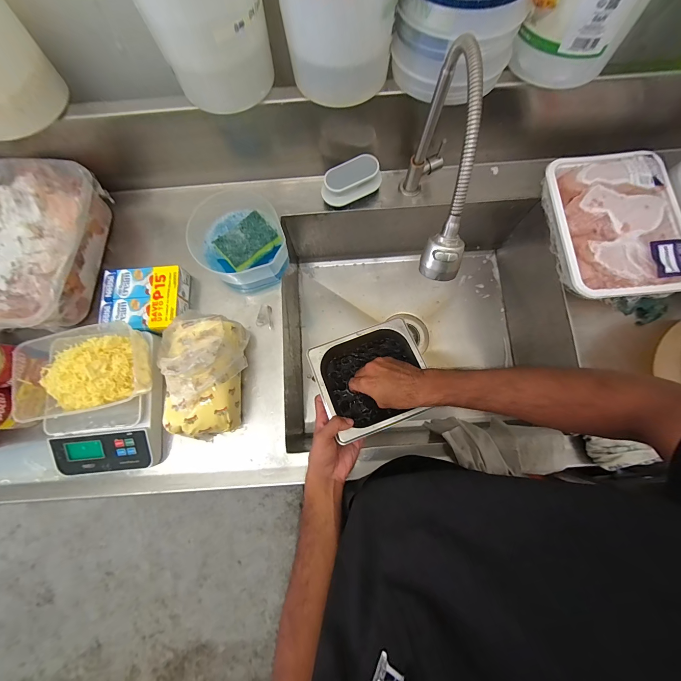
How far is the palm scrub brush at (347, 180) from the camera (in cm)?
57.0
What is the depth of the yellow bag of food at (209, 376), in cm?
48.6
